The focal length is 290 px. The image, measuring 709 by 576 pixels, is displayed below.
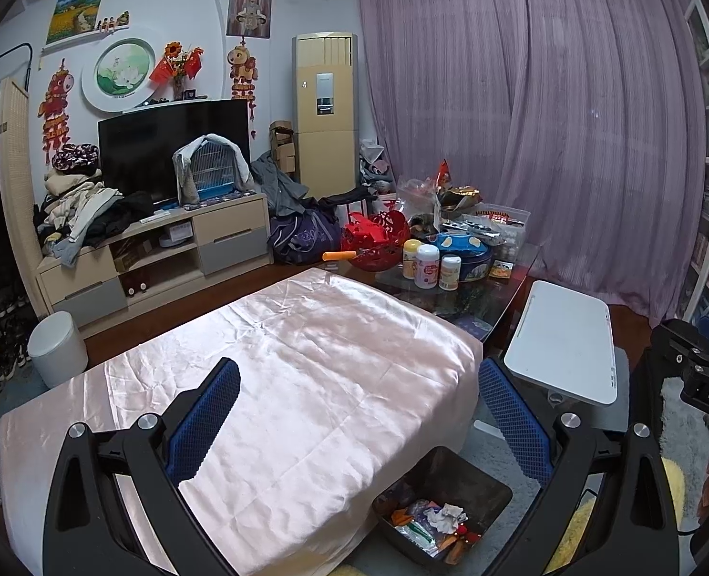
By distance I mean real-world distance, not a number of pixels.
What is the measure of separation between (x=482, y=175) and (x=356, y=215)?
1.294 m

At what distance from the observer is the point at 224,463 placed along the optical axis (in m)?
0.320

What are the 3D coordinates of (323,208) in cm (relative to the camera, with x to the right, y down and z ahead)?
(-21.9, -54.6, 197.0)

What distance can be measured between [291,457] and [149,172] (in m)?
1.863

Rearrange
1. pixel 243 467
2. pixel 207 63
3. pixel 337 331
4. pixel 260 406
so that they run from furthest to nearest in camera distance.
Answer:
1. pixel 207 63
2. pixel 337 331
3. pixel 260 406
4. pixel 243 467

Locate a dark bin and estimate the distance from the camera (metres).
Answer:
(485, 485), 0.425 metres

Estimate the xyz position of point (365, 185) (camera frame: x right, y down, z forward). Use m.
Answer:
(0.085, -0.778, 2.143)

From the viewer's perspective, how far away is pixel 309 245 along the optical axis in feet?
5.979

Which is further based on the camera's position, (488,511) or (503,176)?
(503,176)

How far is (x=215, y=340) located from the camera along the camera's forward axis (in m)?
0.564

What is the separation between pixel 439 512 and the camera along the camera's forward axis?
1.628 ft

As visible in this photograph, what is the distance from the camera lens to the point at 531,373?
599mm

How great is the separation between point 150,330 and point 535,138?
2.398 meters

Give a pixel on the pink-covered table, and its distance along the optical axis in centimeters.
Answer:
[313,375], 48.4 centimeters

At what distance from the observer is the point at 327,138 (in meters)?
1.945

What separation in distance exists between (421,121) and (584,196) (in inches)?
48.89

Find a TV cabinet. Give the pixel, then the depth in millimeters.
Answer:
[160,256], 1391 millimeters

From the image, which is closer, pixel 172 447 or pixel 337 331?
pixel 172 447

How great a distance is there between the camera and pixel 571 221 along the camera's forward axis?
1.354 meters

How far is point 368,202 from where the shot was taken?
209.5 centimetres

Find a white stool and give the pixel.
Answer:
(56, 346)
